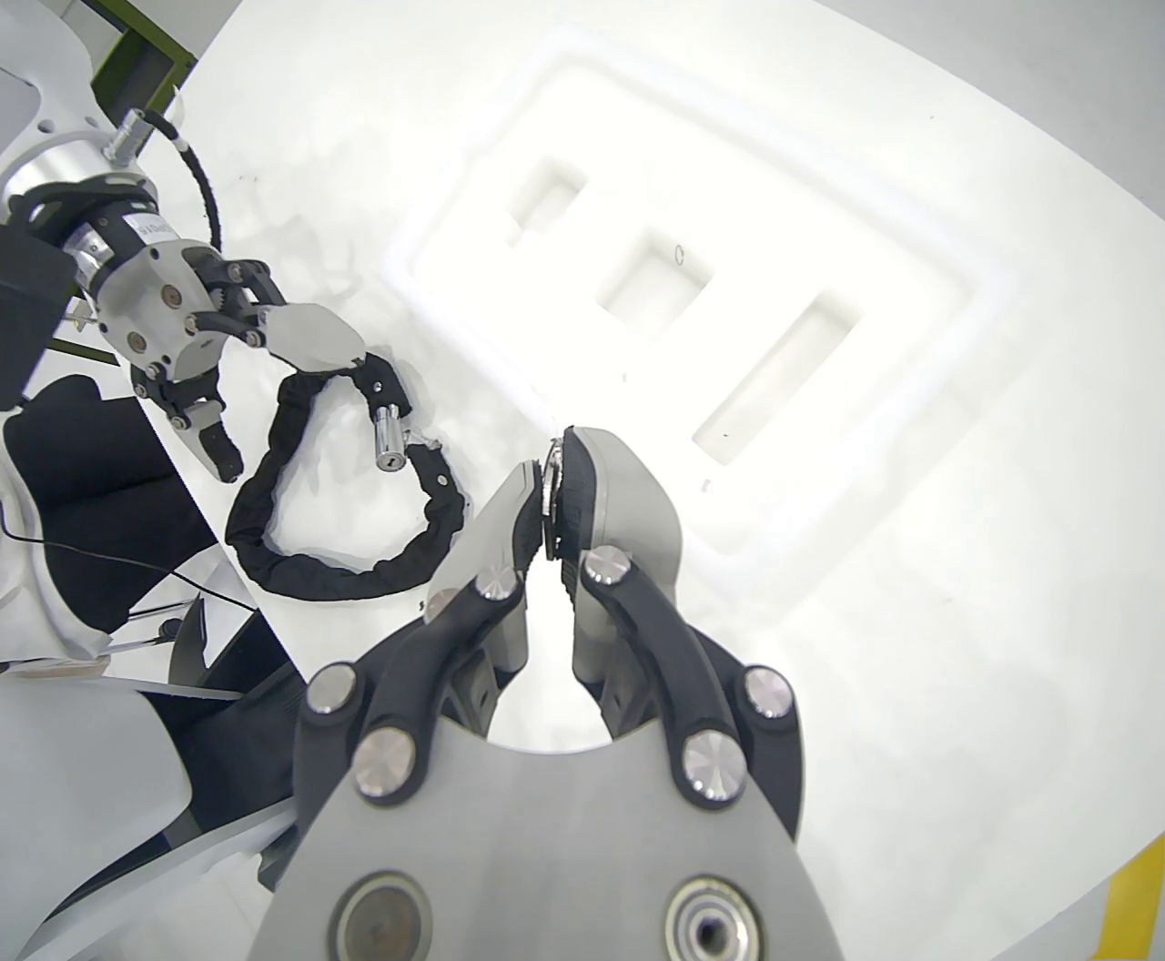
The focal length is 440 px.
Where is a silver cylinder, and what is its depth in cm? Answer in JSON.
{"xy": [390, 435], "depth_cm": 28.1}
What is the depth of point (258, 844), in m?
0.527
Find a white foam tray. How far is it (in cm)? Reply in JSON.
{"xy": [644, 258], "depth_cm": 24.4}
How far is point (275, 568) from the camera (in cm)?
33.0
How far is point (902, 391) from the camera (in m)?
0.191
